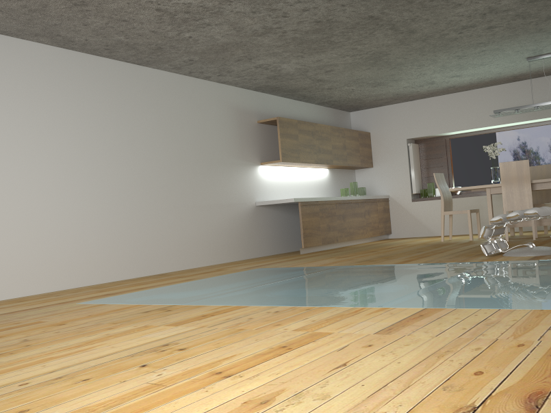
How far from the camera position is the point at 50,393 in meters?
2.06

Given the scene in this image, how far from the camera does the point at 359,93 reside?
9786 millimetres

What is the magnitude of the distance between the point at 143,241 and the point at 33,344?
12.9 ft

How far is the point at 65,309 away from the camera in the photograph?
4.41m

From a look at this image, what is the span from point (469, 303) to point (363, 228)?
7075 mm

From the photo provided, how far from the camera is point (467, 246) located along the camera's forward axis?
742 centimetres

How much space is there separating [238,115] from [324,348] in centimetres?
654

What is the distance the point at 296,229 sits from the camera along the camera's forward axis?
9.65 m

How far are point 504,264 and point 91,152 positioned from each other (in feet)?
13.9

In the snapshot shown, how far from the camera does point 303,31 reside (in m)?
6.31

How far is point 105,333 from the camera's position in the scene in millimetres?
3204

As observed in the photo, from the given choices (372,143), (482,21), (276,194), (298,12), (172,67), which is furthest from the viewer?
(372,143)

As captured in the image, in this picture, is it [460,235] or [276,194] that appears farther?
[460,235]

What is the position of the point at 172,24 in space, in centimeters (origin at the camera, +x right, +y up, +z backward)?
(-98, 173, -579)

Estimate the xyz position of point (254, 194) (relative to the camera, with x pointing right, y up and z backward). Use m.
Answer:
(-0.30, 0.17, -8.80)

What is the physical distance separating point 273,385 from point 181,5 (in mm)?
4181

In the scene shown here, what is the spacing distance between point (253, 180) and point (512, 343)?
6.76m

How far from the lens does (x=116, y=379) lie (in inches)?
85.8

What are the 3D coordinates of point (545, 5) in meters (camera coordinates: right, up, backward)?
(2.71, 2.02, -6.04)

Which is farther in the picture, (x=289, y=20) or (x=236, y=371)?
(x=289, y=20)

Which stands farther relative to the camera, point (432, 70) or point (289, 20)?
point (432, 70)

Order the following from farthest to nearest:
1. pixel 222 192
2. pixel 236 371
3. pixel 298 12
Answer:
1. pixel 222 192
2. pixel 298 12
3. pixel 236 371

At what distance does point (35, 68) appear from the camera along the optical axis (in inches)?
235
